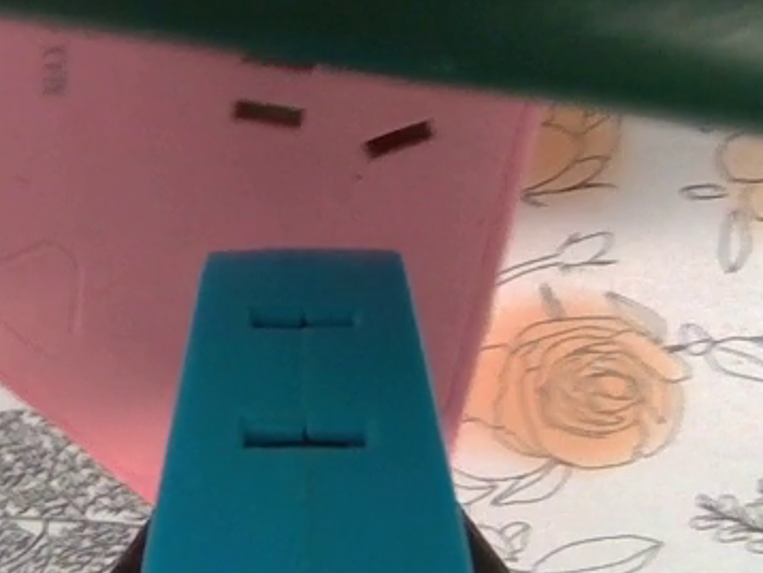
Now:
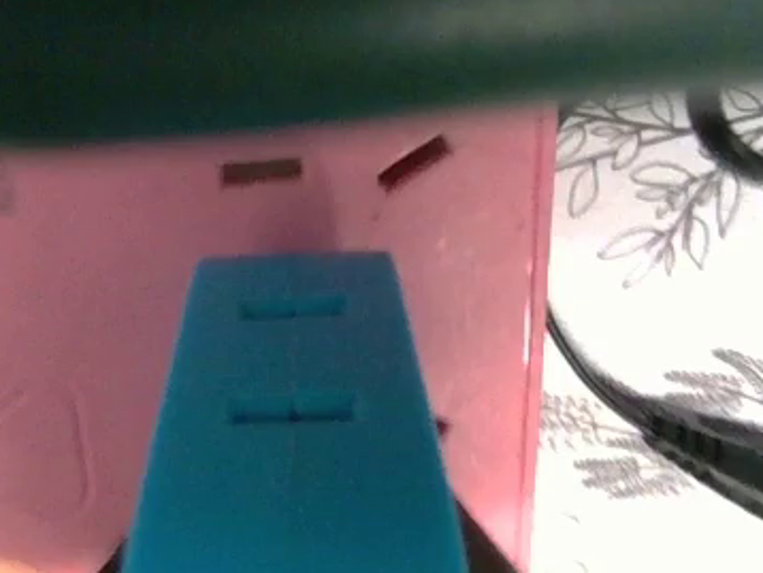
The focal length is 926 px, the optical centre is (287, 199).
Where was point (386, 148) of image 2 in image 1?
moved
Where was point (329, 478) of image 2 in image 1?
on the gripper
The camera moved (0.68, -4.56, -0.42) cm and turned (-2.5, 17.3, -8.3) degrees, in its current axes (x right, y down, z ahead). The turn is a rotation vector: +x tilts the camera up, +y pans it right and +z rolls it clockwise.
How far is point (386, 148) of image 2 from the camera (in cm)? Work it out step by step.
Same point in image 1: it moved, so can't triangulate
Estimated depth: about 9.9 cm
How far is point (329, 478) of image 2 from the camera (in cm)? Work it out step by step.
Same point in image 1: it moves with the camera, so can't triangulate
Estimated depth: about 5.8 cm
